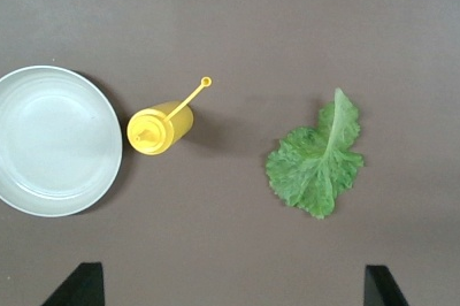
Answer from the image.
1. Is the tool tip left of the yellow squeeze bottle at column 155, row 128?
nope
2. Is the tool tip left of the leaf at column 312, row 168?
yep
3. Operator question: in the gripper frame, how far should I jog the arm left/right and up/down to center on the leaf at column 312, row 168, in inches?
right: 2.9; down: 2.3
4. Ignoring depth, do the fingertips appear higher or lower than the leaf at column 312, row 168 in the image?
lower
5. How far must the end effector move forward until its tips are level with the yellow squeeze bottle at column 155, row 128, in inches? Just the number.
11.0
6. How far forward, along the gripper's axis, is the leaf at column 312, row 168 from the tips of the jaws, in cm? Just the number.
40.8
